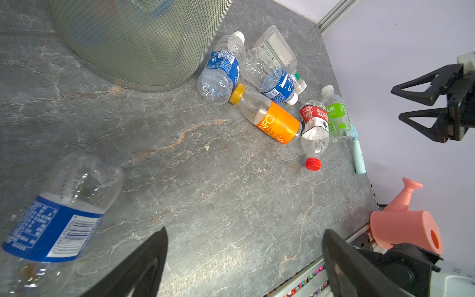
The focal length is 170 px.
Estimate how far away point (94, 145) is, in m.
0.222
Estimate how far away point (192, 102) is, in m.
0.310
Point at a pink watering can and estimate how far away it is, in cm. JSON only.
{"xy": [398, 225], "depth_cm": 44.2}
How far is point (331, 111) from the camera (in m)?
0.482
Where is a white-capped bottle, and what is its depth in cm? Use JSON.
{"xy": [216, 82], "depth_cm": 28.0}
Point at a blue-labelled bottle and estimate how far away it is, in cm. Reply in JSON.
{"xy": [43, 244], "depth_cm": 14.4}
